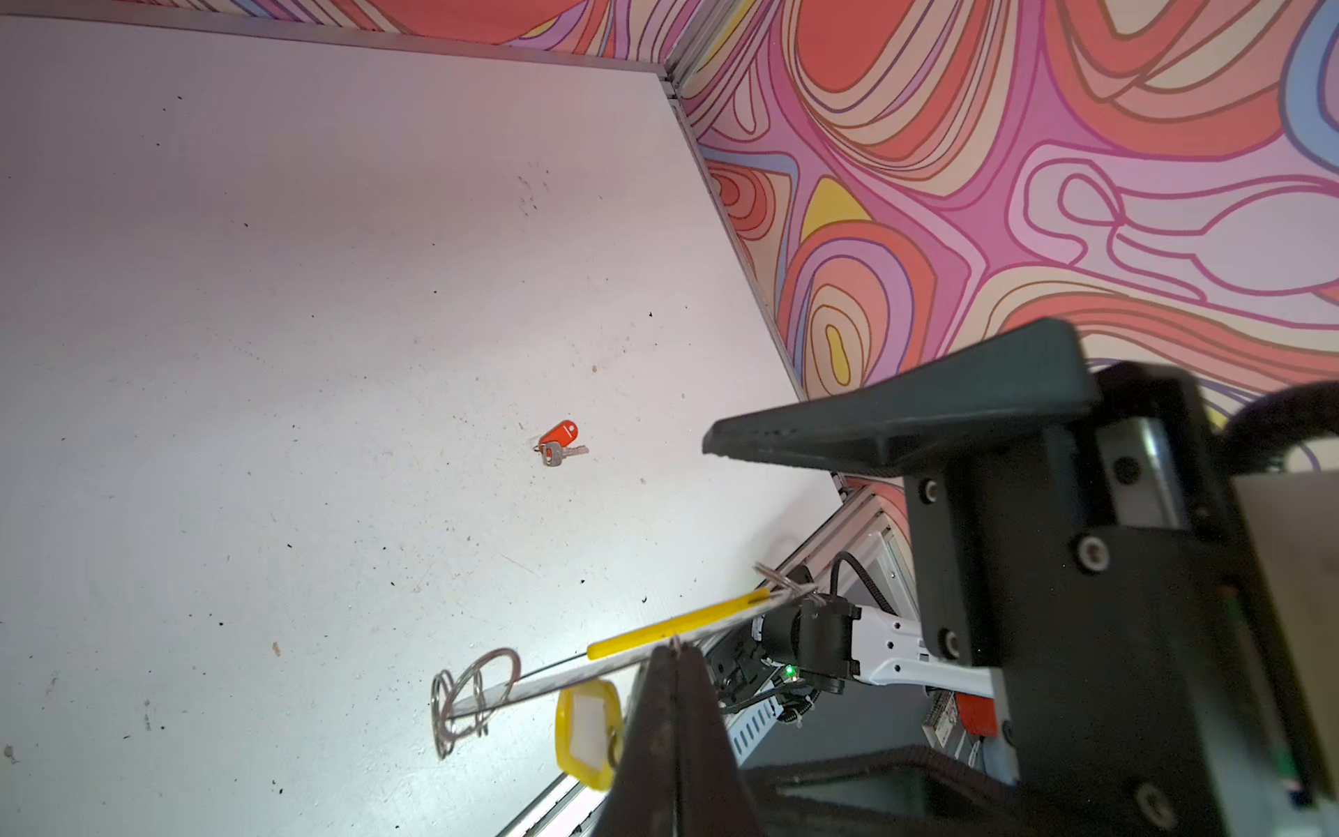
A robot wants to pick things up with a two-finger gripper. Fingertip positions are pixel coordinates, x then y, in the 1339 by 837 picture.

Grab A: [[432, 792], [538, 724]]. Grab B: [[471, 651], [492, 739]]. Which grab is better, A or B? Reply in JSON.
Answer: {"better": "B", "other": "misses"}

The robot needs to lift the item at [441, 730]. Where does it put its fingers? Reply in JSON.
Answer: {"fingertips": [[421, 721], [525, 672]]}

